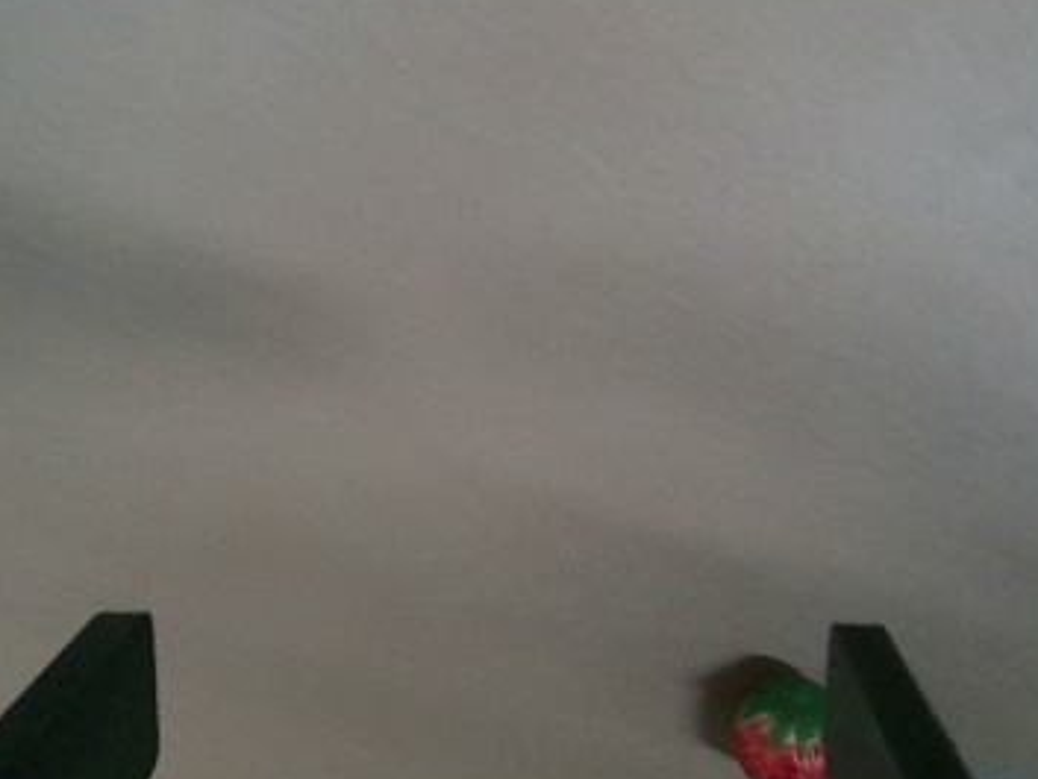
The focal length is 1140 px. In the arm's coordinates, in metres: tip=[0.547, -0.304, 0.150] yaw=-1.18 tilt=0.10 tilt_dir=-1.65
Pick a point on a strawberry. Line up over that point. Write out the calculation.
Strawberry: at (780, 733)
Going straight down, the gripper lands at: (479, 412)
Offset right in the picture ≈ 0.082 m
Offset up in the picture ≈ -0.093 m
Picture right, in the arm's axes = (cos(yaw), sin(yaw)) = (cos(-1.18), sin(-1.18)) = (0.381, -0.925)
Picture up, in the arm's axes = (-sin(yaw), cos(yaw)) = (0.925, 0.381)
Move = offset right · picture right + offset up · picture up = 0.082 · (0.381, -0.925) + (-0.093) · (0.925, 0.381) = (-0.055, -0.111) m
New position = tip + move = (0.547, -0.304) + (-0.055, -0.111) = (0.492, -0.415) m
Distance to move = √((-0.055)² + (-0.111)²) = 0.124 m
Lined up before the move (within 0.02 m)? 0.124 ≥ 0.02, so no
